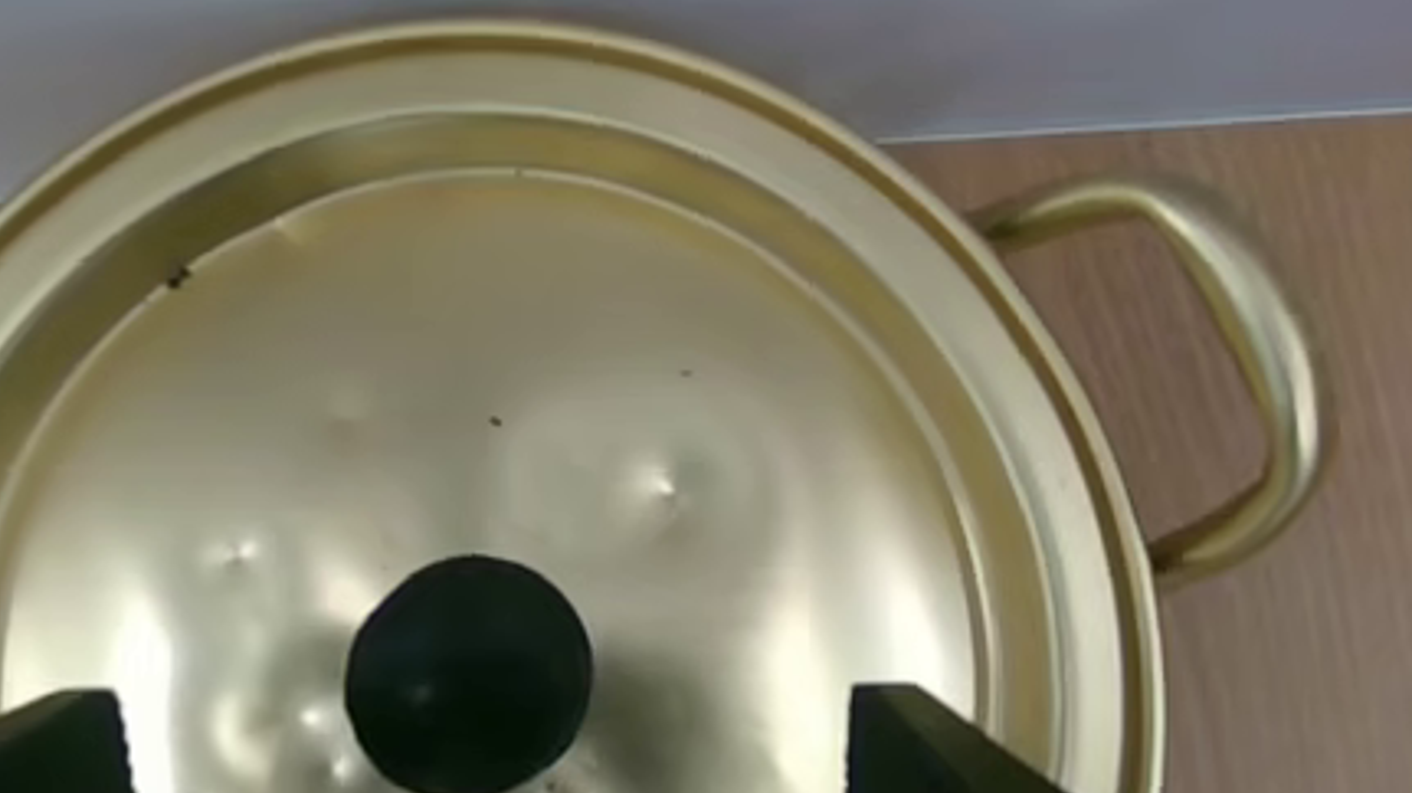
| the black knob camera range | 15.0 centimetres |
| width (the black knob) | 3.1 centimetres |
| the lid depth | 16.9 centimetres |
